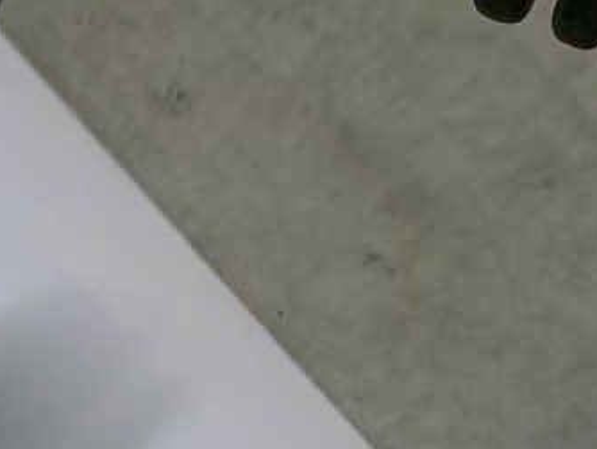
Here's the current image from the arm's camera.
> Distance of the spot at pixel x=576, y=304 from the lens?
About 54.8 cm from the camera.
> Distance of the spot at pixel x=184, y=349 from the lens?
About 48.6 cm from the camera.
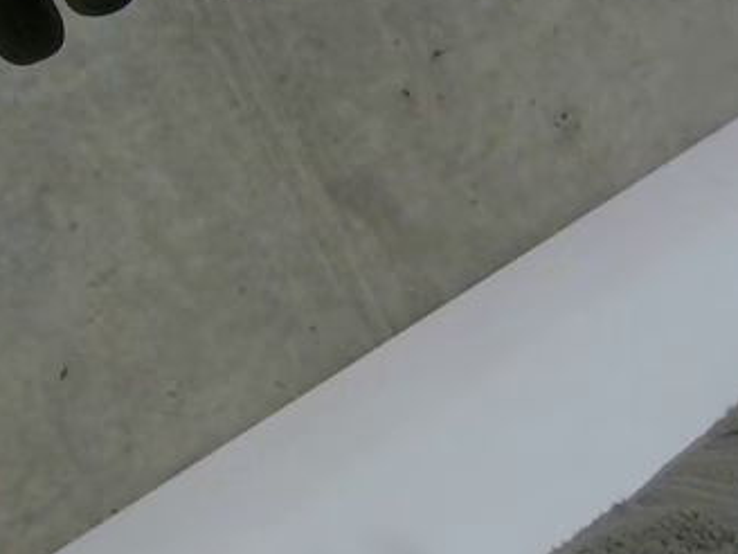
> Distance of the spot at pixel x=460, y=318 from the lens?
About 61.8 cm from the camera.
> Distance of the spot at pixel x=444, y=140 from the lens?
About 66.7 cm from the camera.
